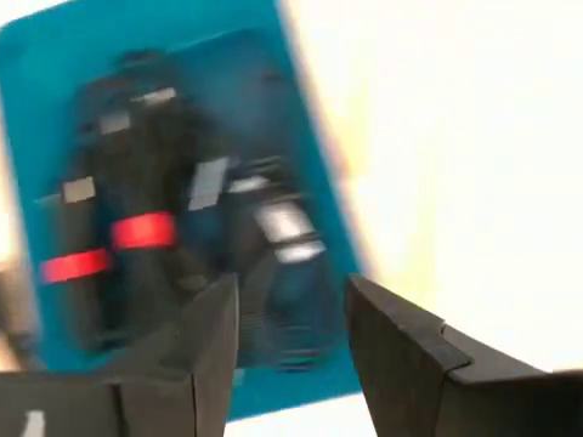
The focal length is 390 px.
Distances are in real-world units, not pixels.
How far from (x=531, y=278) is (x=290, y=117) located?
182 mm

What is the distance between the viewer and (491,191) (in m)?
0.263

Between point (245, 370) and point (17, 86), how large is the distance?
0.764 ft

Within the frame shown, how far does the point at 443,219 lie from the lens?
0.263m

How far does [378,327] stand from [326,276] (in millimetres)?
152

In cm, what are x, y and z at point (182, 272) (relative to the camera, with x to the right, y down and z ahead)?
(-6.1, 3.0, 21.4)

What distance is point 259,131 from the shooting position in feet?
0.834

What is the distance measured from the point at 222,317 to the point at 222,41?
0.252 metres

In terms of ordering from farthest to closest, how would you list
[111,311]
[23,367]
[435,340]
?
[23,367]
[111,311]
[435,340]

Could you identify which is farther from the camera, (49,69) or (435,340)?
(49,69)

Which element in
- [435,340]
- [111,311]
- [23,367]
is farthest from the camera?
[23,367]

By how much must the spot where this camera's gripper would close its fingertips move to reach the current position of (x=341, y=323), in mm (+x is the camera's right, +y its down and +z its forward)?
(27, 41, 121)

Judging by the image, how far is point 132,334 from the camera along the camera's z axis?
20.7 cm

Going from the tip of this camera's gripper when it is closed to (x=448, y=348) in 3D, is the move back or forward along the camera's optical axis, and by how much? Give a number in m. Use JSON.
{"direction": "back", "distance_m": 0.042}

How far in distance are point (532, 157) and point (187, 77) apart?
23.4cm

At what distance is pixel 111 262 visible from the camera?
23.5 centimetres

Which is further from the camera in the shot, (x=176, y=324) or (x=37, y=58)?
(x=37, y=58)

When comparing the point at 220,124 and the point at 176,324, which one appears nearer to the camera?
the point at 176,324

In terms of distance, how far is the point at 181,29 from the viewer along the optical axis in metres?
0.264

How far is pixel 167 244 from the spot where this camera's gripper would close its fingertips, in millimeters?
126

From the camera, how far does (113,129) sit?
240 mm

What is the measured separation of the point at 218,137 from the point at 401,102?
12.6 centimetres

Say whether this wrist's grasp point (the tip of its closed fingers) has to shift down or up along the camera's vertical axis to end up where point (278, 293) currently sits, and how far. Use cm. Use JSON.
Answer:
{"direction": "down", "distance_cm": 2.4}

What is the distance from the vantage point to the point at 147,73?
10.26 inches

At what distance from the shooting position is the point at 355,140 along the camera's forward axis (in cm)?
27.2

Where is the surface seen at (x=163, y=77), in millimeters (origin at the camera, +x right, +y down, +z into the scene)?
(-87, -96, 261)

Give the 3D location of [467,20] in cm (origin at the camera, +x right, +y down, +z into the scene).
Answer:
(11.8, -13.5, 27.7)
